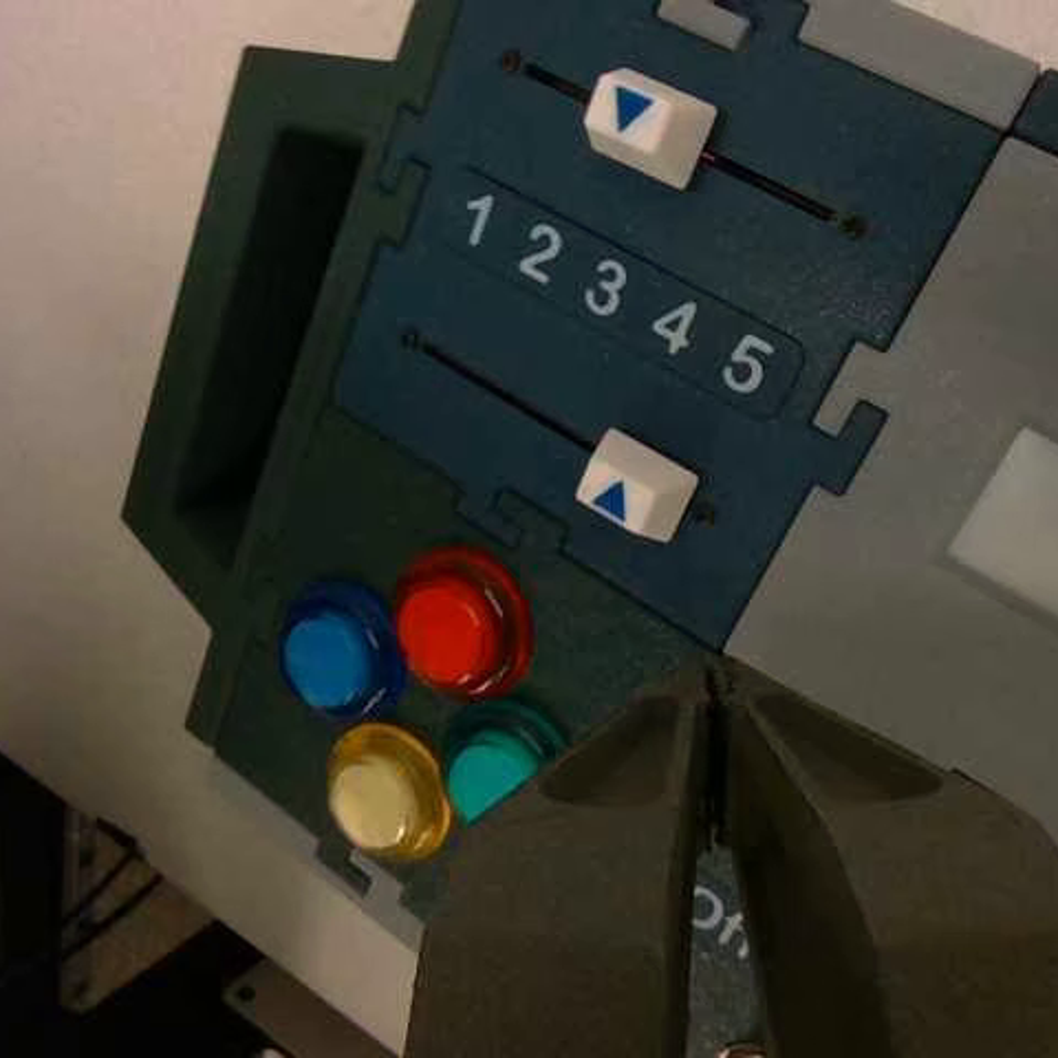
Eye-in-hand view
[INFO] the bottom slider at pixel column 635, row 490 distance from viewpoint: 0.163 m
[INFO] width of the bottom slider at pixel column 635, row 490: 0.020 m
